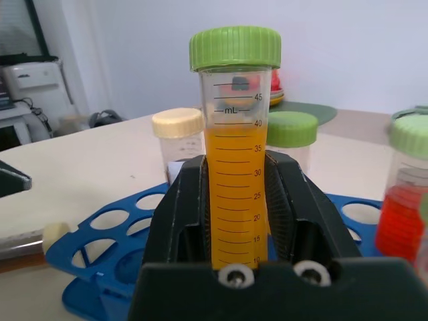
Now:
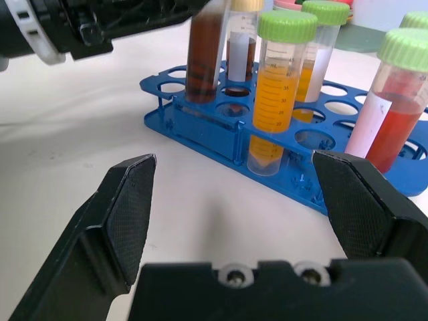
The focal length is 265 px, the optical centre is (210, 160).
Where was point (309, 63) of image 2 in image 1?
hidden
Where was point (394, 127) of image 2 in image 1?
out of view
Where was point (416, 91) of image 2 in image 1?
out of view
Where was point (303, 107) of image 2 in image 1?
hidden
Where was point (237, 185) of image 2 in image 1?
out of view
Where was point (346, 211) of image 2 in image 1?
on the gripper
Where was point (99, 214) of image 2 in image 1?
on the gripper
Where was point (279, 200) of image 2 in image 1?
out of view
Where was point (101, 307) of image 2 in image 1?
on the gripper
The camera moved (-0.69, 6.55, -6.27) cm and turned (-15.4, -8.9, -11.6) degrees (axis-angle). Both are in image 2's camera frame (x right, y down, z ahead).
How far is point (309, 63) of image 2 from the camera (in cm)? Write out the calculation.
Match in image 1: hidden, so can't triangulate
Depth ≈ 21.7 cm
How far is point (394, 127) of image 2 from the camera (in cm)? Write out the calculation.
Match in image 1: out of view, so can't triangulate
Depth ≈ 14.1 cm
